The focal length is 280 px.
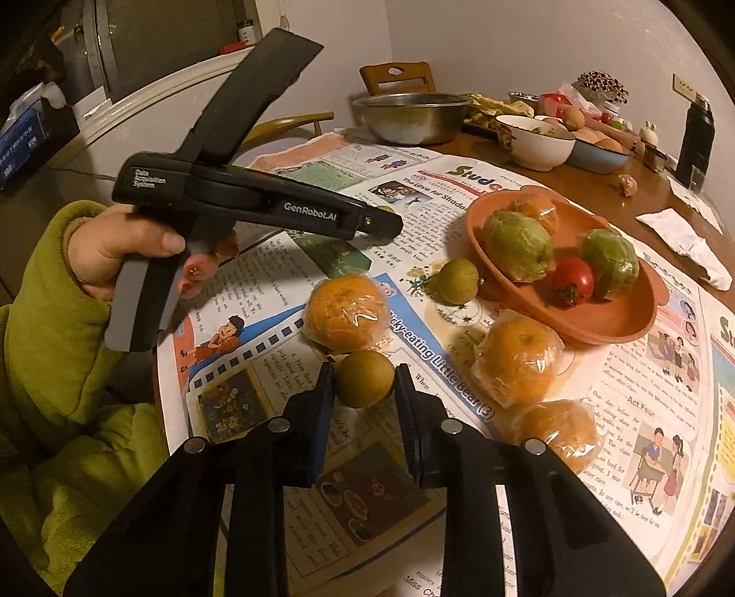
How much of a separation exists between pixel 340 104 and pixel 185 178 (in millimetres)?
1259

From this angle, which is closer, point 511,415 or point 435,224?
point 511,415

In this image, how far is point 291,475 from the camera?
65mm

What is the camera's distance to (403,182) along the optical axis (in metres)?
0.279

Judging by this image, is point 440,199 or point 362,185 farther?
point 362,185

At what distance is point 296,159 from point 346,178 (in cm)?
14.8

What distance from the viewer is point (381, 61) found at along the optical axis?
1.008 metres

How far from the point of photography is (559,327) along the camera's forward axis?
4.68 inches

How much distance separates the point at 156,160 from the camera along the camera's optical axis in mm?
84

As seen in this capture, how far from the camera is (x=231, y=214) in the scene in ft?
0.353

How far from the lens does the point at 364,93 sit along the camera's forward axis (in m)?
1.077

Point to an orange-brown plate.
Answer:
(611, 331)

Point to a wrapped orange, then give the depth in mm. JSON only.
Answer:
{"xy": [347, 312], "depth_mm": 132}

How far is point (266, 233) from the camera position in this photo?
0.249 metres

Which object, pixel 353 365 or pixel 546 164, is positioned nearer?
pixel 353 365

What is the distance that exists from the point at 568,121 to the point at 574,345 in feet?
1.422

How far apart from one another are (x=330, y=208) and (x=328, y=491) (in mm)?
130

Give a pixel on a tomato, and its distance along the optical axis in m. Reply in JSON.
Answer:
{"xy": [572, 278], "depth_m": 0.132}

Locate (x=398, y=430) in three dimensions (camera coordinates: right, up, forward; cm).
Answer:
(1.6, -5.9, 12.0)

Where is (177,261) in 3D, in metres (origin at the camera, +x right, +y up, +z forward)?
(-0.105, 0.023, 0.132)
